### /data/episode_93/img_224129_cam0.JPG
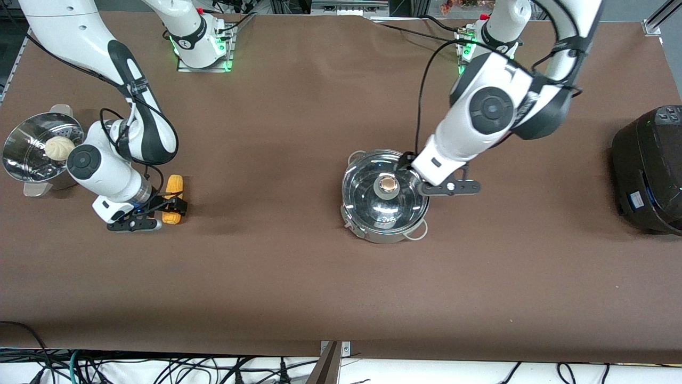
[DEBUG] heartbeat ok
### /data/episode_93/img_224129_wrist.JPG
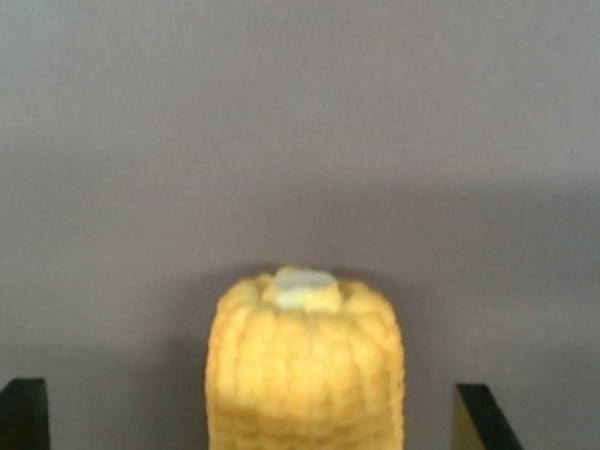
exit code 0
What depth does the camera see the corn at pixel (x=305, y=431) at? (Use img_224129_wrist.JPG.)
Depth: 17.1 centimetres.
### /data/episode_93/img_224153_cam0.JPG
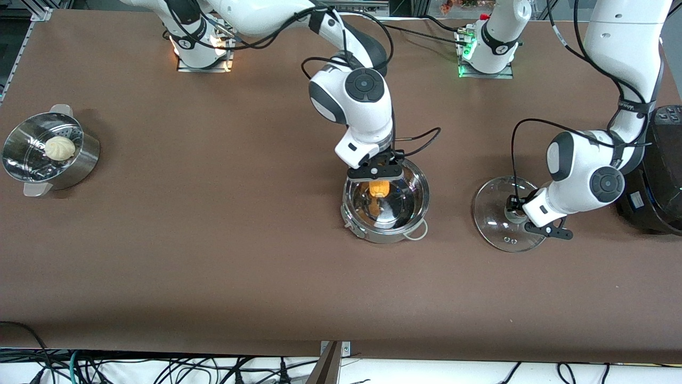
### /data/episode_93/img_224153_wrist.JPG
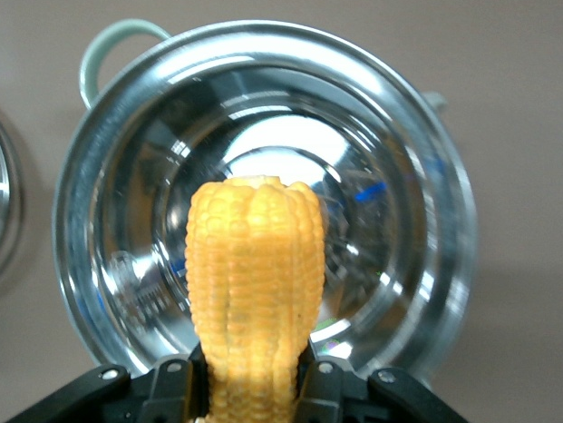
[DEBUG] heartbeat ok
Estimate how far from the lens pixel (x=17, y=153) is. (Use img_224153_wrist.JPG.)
Roughly 37.4 centimetres.
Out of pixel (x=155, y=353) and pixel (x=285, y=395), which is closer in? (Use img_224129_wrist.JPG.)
Pixel (x=285, y=395) is nearer the lens.
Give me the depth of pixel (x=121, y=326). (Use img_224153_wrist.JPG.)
Maybe 23.1 centimetres.
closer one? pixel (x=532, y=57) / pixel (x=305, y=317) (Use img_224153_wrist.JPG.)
Pixel (x=305, y=317) is nearer.
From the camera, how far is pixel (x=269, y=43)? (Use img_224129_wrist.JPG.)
The depth is 18.9 centimetres.
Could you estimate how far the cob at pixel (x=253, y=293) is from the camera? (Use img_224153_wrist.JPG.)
Approximately 12.0 centimetres.
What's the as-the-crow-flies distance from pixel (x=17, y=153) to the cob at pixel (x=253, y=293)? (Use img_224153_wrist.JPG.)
Just about 38.3 centimetres.
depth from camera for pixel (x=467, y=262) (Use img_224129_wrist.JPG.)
Looks like 20.1 centimetres.
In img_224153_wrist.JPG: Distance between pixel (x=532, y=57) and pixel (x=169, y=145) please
I'd say 29.7 centimetres.
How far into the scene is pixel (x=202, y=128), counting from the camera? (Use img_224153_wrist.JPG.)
26.1 centimetres, roughly.
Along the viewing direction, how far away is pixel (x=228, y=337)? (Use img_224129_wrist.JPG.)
About 17.8 centimetres from the camera.
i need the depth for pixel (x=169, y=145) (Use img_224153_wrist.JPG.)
Looks like 25.6 centimetres.
